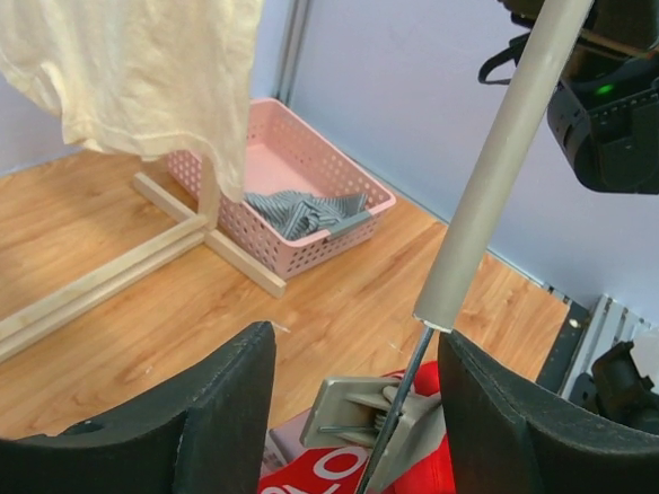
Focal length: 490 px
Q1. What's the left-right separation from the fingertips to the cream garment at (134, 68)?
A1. 17.1 cm to the left

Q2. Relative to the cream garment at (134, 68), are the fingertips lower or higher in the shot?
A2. lower

